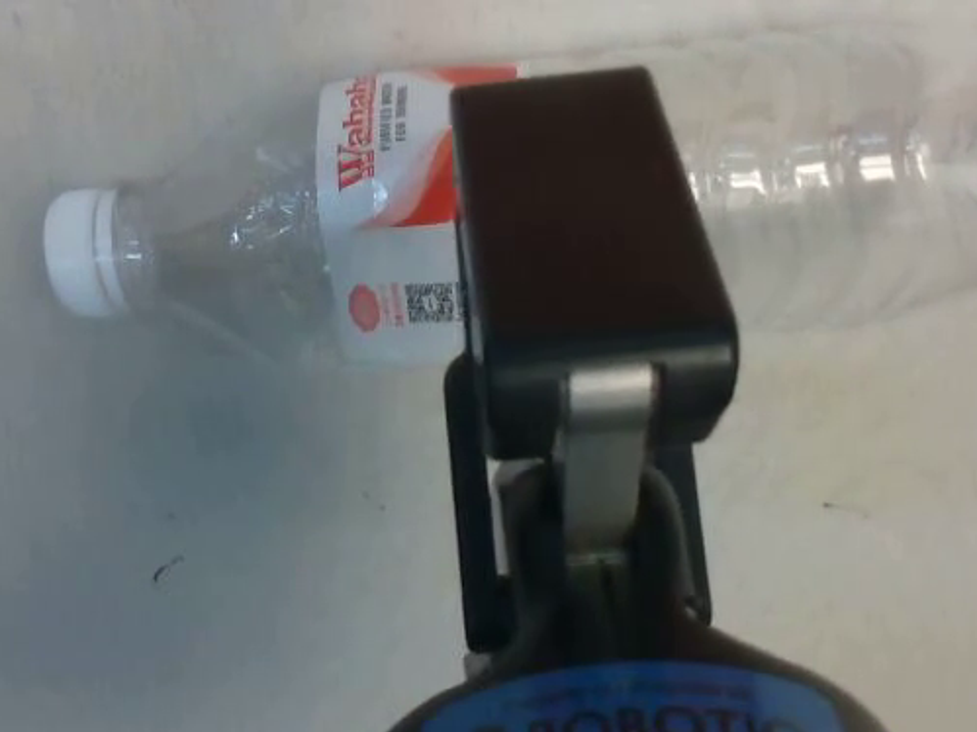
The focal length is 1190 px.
Q: To close the gap between the bottle located at (840, 177) and the white cap located at (81, 255) by moving only the bottle located at (840, 177), which way should the arm slide it in the image, left or right?
A: Left.
Q: Loading items starting from the right side of the image, is the bottle located at (840, 177) loaded after or before the white cap located at (81, 255)?
A: Before.
